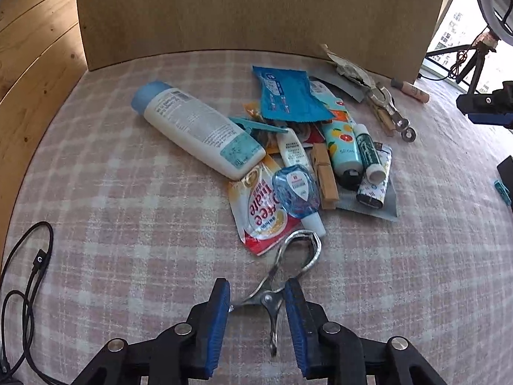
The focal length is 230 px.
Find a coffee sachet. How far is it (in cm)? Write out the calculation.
Pixel: (257, 210)
Opposite edges: (248, 173), (275, 244)
Size in the image = sqrt((275 - 248)^2 + (244 - 173)^2) = 76 px
True size ≈ 6.2 cm
Depth = focal length * true size / size in the image = 230 * 6.2 / 76 = 18.8 cm
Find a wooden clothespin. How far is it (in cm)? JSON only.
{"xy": [324, 180], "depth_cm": 18.1}
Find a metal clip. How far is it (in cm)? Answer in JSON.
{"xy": [266, 300], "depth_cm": 15.4}
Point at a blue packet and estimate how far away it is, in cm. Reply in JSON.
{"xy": [288, 96], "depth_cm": 21.9}
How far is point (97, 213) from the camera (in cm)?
18.3
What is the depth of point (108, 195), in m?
0.191
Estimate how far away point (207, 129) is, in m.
0.183
